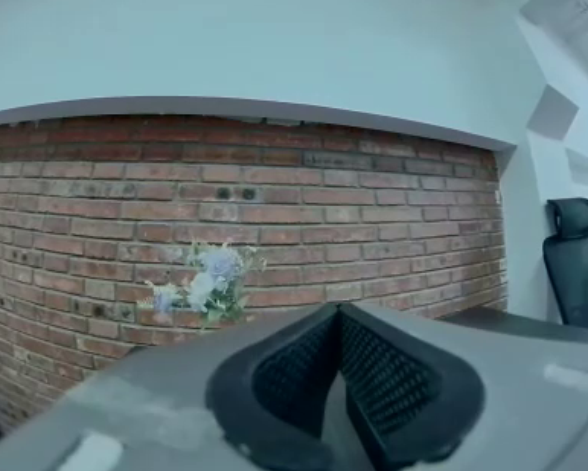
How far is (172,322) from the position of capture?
646mm

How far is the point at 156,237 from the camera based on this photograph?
2.095 feet

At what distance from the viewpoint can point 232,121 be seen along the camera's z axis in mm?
652

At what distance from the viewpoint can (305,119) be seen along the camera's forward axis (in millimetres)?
624

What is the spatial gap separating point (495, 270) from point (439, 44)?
38.90 inches

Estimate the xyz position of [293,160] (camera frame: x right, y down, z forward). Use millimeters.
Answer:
(-6, -226, 678)

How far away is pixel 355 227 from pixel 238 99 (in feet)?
1.652

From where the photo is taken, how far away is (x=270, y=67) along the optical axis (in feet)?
1.719

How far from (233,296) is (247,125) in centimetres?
49.8

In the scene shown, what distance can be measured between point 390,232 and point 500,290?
24.94 inches

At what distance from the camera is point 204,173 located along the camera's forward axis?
649mm

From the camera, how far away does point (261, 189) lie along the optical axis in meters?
0.669

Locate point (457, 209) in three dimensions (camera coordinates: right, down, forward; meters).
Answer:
(0.627, -0.078, 0.751)

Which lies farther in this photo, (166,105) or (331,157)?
(331,157)

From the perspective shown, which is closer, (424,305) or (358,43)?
(358,43)

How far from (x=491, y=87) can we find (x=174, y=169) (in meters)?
1.269

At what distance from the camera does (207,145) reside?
64.8 centimetres

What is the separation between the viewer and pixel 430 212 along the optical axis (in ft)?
2.411

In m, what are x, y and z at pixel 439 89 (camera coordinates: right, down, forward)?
(0.500, -0.496, 0.591)

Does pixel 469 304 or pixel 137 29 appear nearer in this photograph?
pixel 137 29

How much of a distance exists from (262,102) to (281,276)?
484 millimetres
